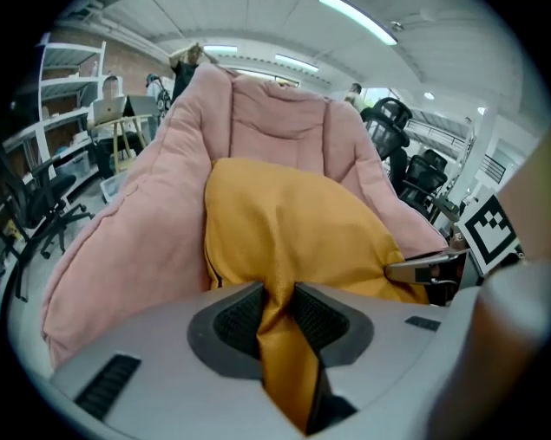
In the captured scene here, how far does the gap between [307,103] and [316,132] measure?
4.68 inches

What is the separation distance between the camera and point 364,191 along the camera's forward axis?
1.064 ft

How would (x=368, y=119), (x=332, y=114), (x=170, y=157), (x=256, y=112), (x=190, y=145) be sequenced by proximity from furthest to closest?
(x=368, y=119) → (x=332, y=114) → (x=256, y=112) → (x=190, y=145) → (x=170, y=157)

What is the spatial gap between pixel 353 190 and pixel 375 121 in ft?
2.260

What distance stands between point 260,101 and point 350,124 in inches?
13.09

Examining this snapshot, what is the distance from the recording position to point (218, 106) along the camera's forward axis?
26.8 cm

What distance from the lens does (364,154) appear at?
360mm

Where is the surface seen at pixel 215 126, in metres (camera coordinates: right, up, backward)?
(-0.153, 0.239, -0.273)

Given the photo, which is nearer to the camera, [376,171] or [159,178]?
[159,178]

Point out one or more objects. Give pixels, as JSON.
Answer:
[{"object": "bean-bag chair", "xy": [128, 250]}, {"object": "cushion", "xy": [293, 231]}]

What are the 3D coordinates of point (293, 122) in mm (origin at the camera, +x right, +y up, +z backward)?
(62, 342, -391)

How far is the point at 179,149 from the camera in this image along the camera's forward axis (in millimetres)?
186

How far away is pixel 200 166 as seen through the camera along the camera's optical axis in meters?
0.211

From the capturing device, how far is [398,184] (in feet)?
3.398

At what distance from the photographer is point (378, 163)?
13.49 inches

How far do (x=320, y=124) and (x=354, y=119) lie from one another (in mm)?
139

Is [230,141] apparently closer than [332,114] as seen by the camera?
Yes

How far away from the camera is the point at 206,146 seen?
26.6 cm
